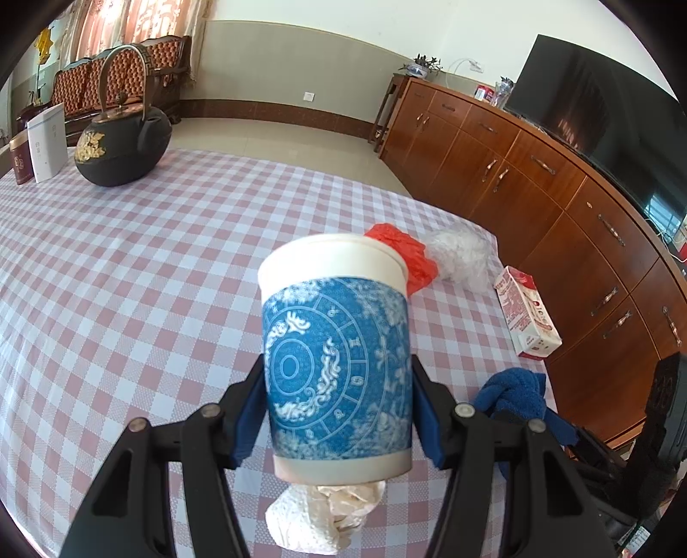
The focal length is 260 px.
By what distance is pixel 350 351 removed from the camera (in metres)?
0.078

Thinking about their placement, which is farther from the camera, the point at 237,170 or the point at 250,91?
the point at 250,91

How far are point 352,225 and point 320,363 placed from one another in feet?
0.772

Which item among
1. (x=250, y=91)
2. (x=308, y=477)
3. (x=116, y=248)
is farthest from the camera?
(x=250, y=91)

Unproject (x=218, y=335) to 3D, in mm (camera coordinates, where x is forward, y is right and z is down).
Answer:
(162, -79, 29)

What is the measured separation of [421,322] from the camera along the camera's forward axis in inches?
8.63

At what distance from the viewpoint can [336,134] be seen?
2.188 m

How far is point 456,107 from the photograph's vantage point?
1090mm

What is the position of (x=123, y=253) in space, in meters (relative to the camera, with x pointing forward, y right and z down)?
(0.178, -0.192, -0.035)

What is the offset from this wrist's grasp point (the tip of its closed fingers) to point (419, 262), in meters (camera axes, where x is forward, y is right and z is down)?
(0.063, 0.064, -0.057)

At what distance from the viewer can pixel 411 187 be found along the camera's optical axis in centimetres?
157.9

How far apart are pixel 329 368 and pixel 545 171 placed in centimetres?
112.0

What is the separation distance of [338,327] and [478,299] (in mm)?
246

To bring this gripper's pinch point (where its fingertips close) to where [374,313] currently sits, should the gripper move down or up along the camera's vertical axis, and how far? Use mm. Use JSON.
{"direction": "up", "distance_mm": 28}

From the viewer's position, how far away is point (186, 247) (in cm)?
20.4

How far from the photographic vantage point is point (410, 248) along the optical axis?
0.199 metres

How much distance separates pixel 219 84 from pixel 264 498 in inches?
104.28

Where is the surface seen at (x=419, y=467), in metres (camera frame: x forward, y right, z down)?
(0.135, 0.054, 0.113)

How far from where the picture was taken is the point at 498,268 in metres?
0.333

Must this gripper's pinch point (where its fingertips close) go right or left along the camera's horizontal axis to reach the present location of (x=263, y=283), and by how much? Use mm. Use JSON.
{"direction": "left", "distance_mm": 28}

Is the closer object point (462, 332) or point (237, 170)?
point (462, 332)

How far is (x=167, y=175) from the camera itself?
27.3cm

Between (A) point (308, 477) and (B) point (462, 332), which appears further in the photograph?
(B) point (462, 332)

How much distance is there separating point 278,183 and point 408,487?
0.348 m

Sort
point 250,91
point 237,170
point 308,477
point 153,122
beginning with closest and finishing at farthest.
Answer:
point 308,477
point 153,122
point 237,170
point 250,91

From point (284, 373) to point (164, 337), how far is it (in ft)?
0.393

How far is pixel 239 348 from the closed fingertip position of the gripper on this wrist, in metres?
0.070
